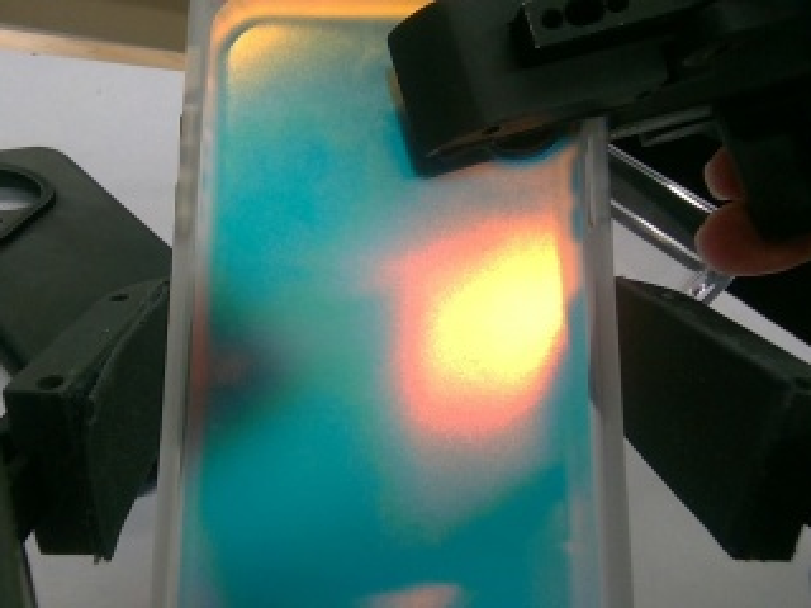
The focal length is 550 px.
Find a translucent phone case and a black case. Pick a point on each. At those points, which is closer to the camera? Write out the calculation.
Translucent phone case: at (391, 472), depth ≈ 7.7 cm
Black case: at (62, 247), depth ≈ 19.9 cm
Comparison: 7.7 < 19.9
Closer: translucent phone case
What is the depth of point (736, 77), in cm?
10.7
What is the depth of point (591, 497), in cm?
7.6
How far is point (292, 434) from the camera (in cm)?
7.9
